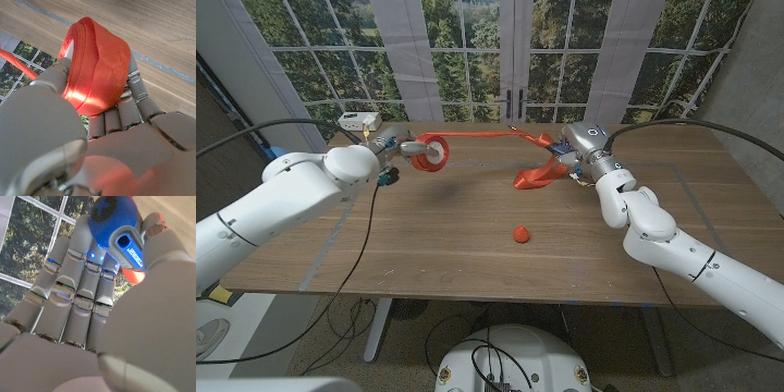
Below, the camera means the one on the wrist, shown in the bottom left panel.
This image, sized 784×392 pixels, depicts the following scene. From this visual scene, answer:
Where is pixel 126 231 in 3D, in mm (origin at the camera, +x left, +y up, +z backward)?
(-17, 34, -102)

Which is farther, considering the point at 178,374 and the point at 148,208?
the point at 148,208

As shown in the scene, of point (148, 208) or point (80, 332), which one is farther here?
point (148, 208)

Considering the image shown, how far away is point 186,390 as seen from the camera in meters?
0.044

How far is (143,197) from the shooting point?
1.262ft

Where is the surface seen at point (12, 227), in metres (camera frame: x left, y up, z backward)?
(0.224, 0.159, -0.442)

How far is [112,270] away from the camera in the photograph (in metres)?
0.133

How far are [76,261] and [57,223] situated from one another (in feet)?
1.310

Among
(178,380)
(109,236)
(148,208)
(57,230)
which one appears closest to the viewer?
(178,380)

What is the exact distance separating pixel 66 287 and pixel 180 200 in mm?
336

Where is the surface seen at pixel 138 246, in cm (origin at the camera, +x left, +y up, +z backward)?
(-2.6, 2.7, -10.7)

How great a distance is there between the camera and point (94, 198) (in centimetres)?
49.3

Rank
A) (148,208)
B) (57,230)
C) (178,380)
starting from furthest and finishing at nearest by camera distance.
(57,230)
(148,208)
(178,380)

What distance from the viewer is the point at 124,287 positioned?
1.863 ft

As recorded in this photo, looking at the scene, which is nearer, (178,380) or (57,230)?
(178,380)

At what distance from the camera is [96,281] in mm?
126

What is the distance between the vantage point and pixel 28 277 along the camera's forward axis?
468 millimetres

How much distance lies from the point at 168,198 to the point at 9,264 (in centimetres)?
41.1

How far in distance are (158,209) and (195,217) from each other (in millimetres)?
83

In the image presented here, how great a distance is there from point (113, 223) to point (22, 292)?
17.03 inches

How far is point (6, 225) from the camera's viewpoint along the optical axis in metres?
0.437

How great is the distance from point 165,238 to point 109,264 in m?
0.051

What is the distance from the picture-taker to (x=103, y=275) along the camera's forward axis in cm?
13.0
